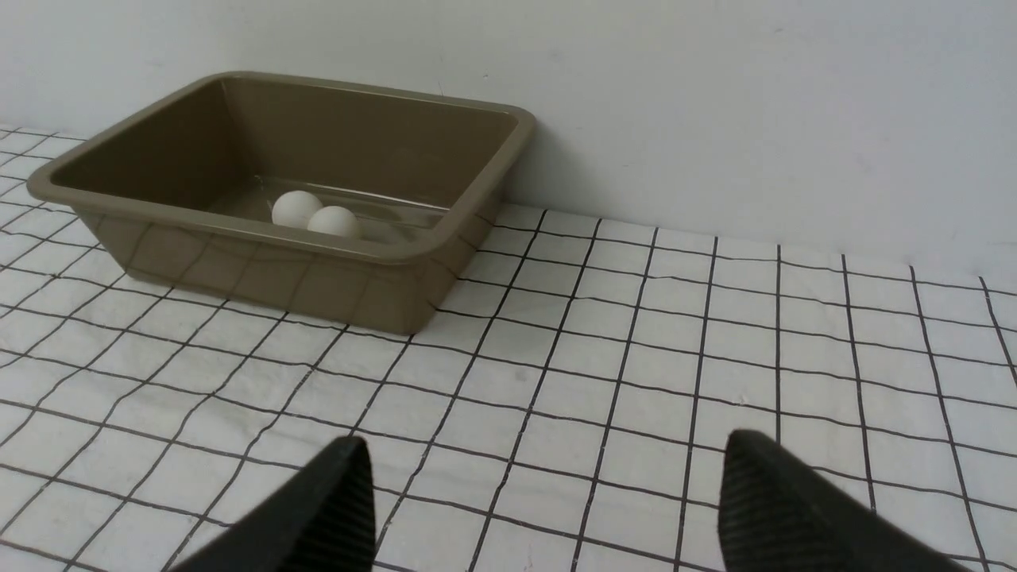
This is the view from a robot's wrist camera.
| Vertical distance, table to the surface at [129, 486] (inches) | 0.0 |
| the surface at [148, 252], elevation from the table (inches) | 1.7 |
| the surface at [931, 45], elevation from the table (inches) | 7.0 |
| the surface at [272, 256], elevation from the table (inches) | 2.6 |
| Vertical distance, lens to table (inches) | 12.9 |
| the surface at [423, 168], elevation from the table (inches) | 1.6 |
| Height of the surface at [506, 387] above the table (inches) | 0.0 |
